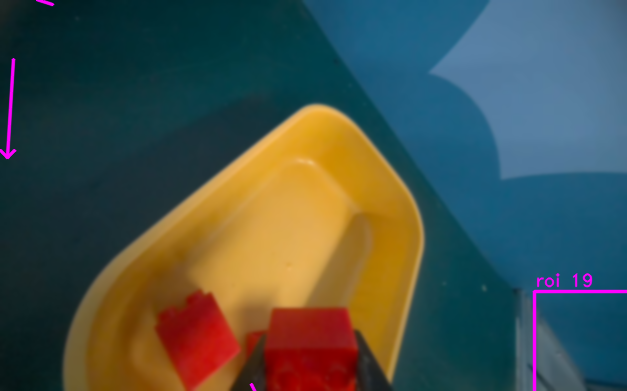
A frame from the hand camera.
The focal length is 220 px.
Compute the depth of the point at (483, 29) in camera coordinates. Somewhere near 11.2 in.
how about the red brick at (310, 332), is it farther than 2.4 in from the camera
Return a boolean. True
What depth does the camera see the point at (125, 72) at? Its depth is about 7.1 in.
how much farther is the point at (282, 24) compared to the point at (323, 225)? Around 3.1 in, I think.
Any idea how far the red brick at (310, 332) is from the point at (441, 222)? Somewhere around 14.3 in.
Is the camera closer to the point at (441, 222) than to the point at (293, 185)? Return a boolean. False
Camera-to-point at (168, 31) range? 8.3 in or so.
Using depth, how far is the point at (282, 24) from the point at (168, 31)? ~6.3 in
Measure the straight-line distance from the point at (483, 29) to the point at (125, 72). ~16.1 in
